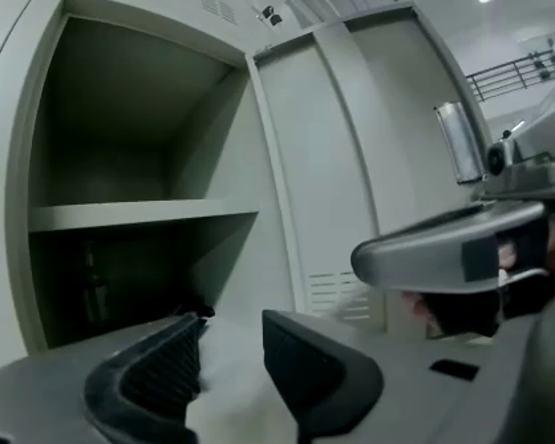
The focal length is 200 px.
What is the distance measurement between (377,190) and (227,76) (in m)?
0.297

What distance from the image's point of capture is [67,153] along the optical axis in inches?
11.47

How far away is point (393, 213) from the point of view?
0.209 metres

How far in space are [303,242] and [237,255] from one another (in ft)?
0.425

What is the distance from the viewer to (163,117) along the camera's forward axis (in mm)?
354

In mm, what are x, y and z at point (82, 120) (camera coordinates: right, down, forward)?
(-380, -208, 251)

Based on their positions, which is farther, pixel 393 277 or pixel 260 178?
pixel 260 178

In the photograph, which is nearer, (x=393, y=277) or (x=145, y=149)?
(x=393, y=277)

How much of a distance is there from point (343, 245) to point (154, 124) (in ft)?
1.467

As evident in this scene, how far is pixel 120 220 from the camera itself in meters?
0.143

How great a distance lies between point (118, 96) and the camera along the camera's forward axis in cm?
23.7

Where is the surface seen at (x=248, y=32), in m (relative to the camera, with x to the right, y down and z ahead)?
(-0.028, -0.316, 0.255)

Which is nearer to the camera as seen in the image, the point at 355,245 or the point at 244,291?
the point at 355,245

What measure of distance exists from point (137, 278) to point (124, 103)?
0.409 metres

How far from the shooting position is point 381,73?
20.4 cm

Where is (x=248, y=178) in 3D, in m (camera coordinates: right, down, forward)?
(-0.041, -0.064, 0.292)

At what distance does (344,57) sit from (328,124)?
91 mm

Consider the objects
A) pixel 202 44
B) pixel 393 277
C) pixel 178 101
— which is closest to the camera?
pixel 393 277

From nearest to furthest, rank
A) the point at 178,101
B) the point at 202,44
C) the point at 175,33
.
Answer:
the point at 175,33
the point at 202,44
the point at 178,101

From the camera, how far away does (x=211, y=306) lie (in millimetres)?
396

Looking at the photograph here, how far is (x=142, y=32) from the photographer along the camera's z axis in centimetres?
14.1

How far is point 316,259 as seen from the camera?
0.800 ft

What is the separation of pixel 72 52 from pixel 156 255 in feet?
1.548
